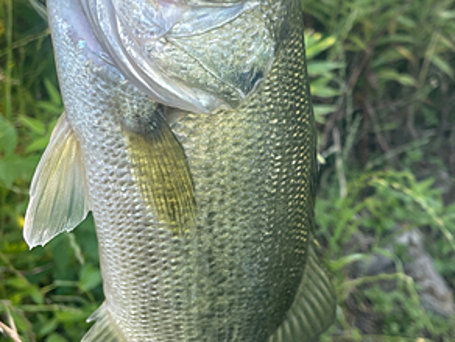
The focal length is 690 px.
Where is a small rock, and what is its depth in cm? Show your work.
Position in the image: (432, 288)
Edges: (415, 260), (449, 319)
Size in pixels = √((449 − 415)² + (319 − 260)²) = 68 px
Actual size ≈ 6.7 cm
Depth = focal length × actual size / size in pixels = 690 × 6.7 / 68 = 68.0 cm
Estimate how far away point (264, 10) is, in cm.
29.4
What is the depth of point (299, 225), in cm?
34.7
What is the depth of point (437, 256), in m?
0.722
